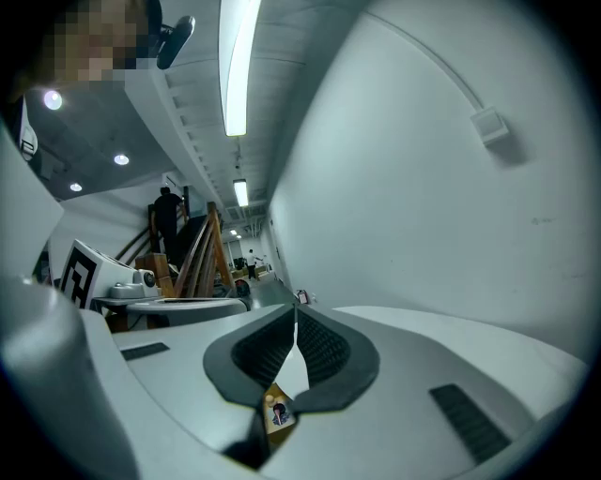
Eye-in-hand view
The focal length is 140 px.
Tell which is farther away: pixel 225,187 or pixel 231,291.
pixel 225,187
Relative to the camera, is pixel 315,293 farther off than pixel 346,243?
Yep.
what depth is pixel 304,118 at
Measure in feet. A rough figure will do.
3
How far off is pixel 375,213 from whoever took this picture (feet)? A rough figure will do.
2
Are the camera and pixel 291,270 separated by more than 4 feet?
Yep.
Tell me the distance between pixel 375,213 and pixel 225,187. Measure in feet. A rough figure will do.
9
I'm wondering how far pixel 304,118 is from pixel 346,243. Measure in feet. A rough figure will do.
3
